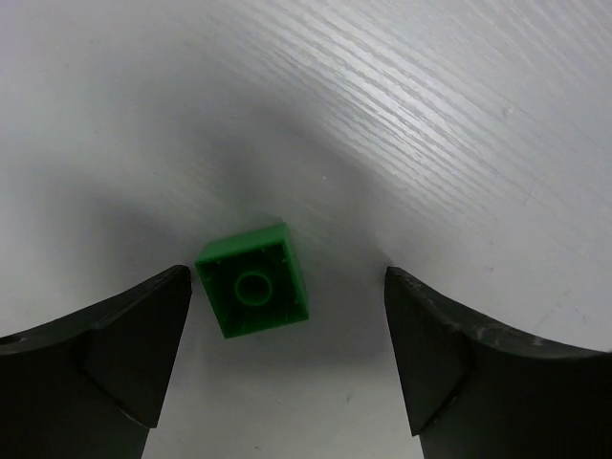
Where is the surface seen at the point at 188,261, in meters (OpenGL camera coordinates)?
(-0.044, -0.011, -0.150)

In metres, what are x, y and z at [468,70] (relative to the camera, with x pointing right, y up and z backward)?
(0.058, 0.056, -0.128)

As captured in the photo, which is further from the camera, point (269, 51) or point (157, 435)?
point (157, 435)

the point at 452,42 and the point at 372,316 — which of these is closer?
the point at 452,42

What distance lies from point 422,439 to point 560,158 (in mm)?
111

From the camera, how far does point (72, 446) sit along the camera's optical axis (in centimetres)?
7.7

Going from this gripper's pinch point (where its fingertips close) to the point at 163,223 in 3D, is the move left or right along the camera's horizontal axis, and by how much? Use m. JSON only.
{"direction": "left", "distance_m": 0.047}

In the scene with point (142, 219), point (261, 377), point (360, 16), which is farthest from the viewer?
point (261, 377)

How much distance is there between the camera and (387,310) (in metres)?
0.14

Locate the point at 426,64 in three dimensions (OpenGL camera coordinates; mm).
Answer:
(44, 58, -128)

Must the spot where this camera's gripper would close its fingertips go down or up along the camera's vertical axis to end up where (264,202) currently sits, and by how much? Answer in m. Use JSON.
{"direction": "up", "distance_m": 0.028}

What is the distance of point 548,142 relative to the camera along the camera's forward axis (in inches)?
5.34

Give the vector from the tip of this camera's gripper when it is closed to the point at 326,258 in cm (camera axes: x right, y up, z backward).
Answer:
(1.6, 0.7, 0.0)

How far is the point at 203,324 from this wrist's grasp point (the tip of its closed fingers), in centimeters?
4.3

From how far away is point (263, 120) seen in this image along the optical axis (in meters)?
0.13

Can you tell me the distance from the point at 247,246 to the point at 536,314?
4.96 inches

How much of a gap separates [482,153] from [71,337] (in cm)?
13.9

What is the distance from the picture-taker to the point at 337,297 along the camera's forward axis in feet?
0.51

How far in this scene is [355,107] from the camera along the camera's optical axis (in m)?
0.13

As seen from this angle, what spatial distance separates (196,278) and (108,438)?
7.2cm

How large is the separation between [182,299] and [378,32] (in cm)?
11.6

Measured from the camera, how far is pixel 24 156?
13.8 cm

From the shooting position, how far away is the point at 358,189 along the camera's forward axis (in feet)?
0.46

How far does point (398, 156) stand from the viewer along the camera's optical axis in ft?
0.45

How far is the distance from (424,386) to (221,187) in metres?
0.10

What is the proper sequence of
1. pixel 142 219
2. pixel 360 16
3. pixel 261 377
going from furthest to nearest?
pixel 261 377, pixel 142 219, pixel 360 16

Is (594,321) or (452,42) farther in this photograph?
(594,321)
